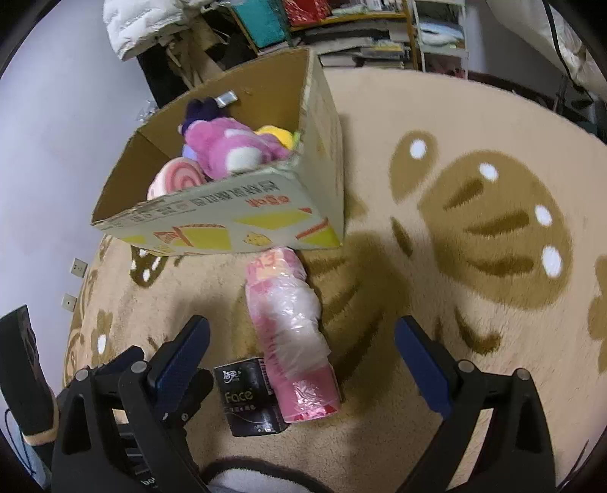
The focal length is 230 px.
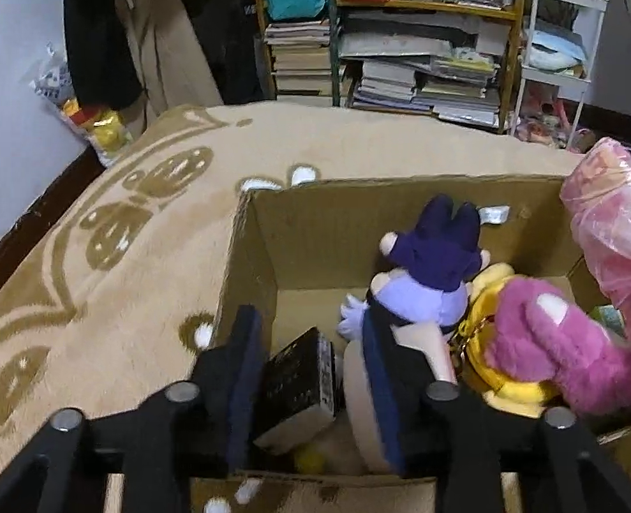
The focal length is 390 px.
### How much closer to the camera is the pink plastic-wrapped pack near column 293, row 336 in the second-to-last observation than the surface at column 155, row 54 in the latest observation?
757 millimeters

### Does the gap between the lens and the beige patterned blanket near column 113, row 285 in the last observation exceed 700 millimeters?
no

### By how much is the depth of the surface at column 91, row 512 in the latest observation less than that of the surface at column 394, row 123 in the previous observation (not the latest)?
171 millimeters

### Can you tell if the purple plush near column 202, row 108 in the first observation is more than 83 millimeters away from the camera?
yes

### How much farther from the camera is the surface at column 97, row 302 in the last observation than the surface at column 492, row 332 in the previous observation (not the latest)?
180 millimeters

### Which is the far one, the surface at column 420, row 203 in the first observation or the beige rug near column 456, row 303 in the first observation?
the surface at column 420, row 203 in the first observation

